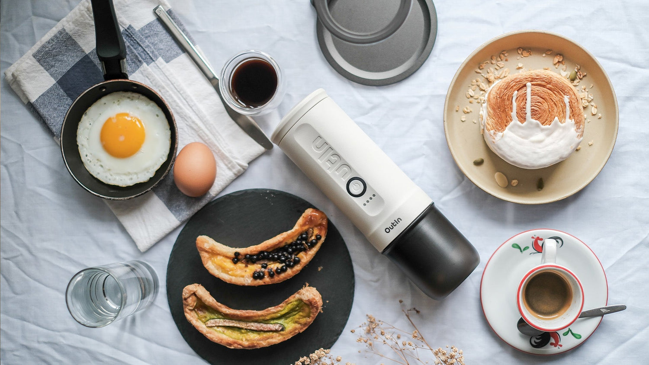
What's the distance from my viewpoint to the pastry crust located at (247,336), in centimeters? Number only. 57.4
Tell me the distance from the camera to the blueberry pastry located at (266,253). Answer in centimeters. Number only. 57.7
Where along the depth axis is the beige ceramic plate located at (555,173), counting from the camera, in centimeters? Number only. 56.9
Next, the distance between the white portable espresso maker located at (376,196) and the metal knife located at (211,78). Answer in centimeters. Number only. 24.0
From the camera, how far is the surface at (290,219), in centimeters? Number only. 59.9
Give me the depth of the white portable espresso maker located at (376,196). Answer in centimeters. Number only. 52.9
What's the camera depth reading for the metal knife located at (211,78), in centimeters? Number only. 59.0
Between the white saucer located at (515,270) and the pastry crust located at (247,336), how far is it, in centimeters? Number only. 31.5
